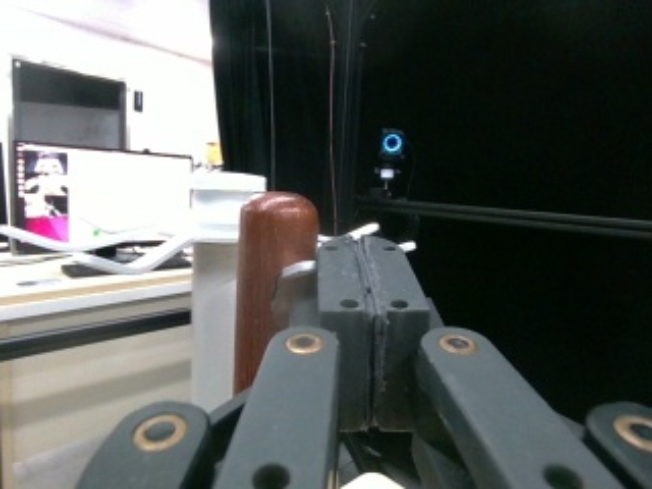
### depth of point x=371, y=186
Point x=371, y=186 sits about 4.7 ft away.

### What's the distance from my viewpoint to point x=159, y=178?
That's 5.4 ft.

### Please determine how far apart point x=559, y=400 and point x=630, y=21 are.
Somewhere around 2.9 ft.

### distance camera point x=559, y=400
About 3.7 ft.

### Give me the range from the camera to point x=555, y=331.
I'd say 3.6 ft.

